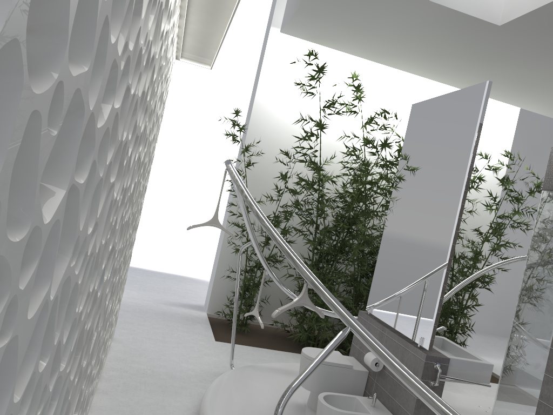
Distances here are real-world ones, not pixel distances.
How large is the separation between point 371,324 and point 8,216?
12.8 ft

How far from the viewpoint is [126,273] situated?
15.6 feet

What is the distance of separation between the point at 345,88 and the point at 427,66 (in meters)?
1.49

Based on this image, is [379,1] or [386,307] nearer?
[386,307]

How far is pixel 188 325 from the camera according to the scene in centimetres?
633

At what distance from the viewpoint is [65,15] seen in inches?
25.4

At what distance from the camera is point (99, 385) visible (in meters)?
4.01

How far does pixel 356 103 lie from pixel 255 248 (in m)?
3.56

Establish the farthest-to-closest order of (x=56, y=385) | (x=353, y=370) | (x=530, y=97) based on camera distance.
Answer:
1. (x=530, y=97)
2. (x=353, y=370)
3. (x=56, y=385)

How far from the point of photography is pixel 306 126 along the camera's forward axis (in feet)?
24.1

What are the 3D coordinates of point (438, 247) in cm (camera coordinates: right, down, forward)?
(121, 30, 358)

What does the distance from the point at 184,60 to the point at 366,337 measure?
13.1 ft

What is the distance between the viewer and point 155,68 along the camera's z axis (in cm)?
266

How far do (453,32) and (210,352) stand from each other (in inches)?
173

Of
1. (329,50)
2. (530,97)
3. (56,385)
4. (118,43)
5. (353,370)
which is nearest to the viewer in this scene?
(118,43)

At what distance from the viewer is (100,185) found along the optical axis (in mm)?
1389

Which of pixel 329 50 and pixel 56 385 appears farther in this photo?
pixel 329 50

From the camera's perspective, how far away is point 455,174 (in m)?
3.57

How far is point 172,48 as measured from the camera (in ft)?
13.1

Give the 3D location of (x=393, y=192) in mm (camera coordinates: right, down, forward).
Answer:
(1092, -144, 4471)

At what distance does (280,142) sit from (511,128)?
4.07m

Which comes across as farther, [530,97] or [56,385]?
[530,97]

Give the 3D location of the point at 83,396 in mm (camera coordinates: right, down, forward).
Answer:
(-1040, 1017, 2579)
